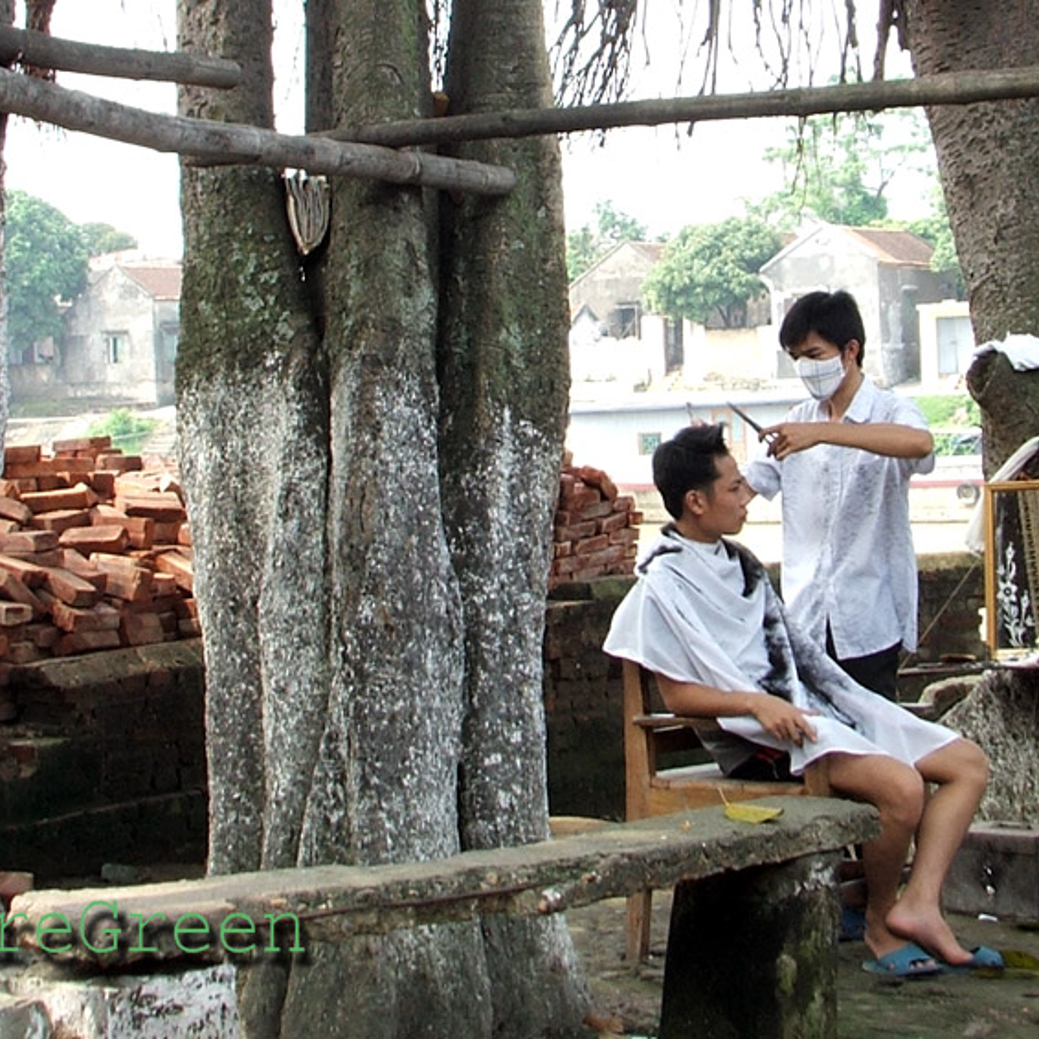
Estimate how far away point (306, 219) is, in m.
5.00
